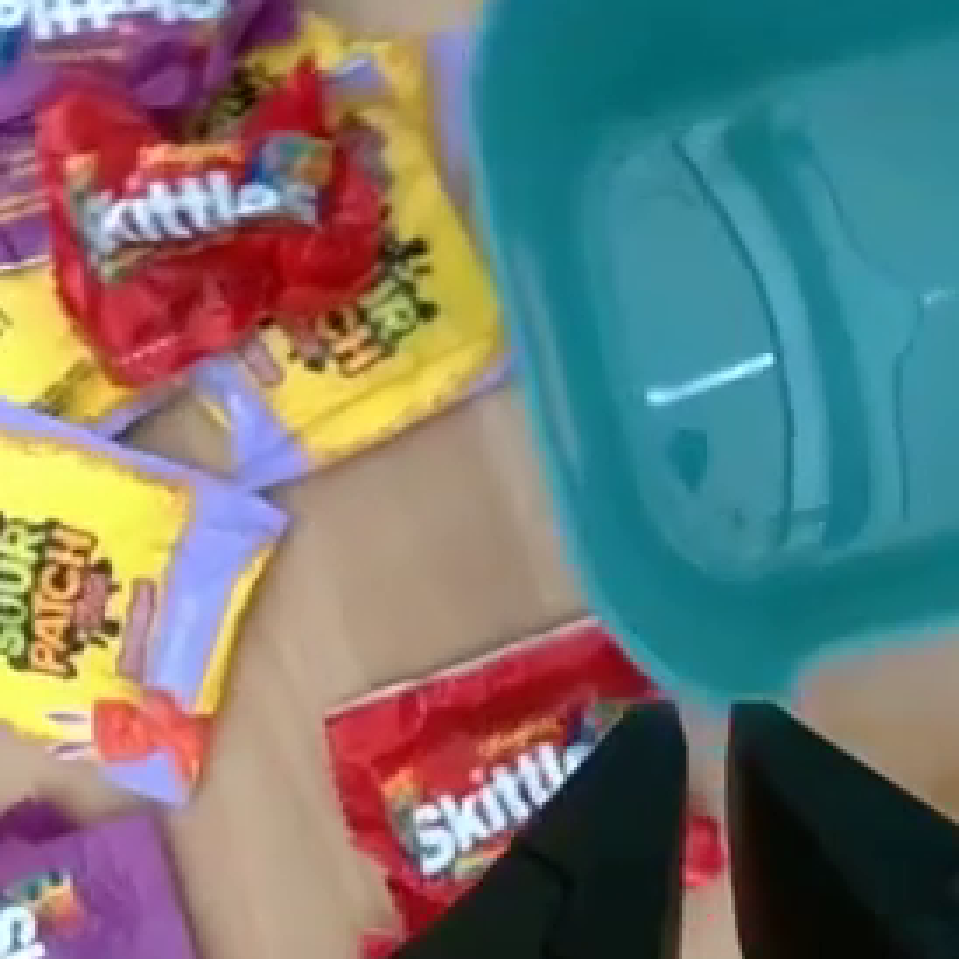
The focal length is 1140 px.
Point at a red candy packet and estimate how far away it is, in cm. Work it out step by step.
Location: (218, 236)
Edge pixels: (55, 241), (384, 195)
Size in pixels = √((384 − 55)² + (241 − 195)²) = 332 px
True size ≈ 7.0 cm
Distance from the camera = focal length × true size ÷ size in pixels = 1140 × 7.0 ÷ 332 = 24.0 cm
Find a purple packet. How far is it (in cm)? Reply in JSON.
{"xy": [61, 908], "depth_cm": 26.6}
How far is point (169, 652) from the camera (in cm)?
26.8
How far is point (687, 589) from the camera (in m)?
0.241
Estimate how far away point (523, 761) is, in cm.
25.5
